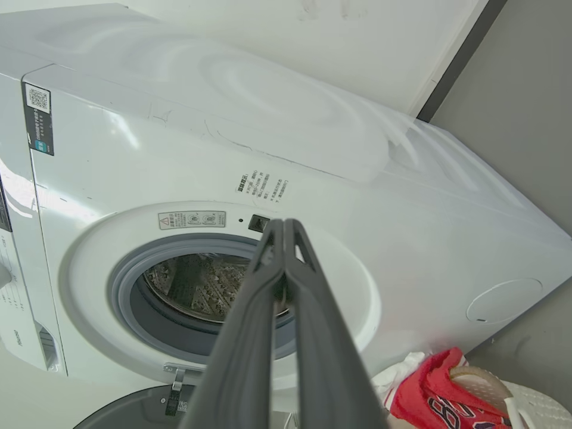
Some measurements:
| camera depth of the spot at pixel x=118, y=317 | 0.470 meters |
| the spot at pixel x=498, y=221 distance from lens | 0.374 meters |
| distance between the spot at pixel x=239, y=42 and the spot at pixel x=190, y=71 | 0.433 meters |
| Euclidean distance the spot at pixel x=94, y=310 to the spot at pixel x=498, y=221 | 0.601 meters |
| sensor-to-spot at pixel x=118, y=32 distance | 0.417 meters |
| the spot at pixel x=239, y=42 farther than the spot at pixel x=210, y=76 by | 0.337 meters |
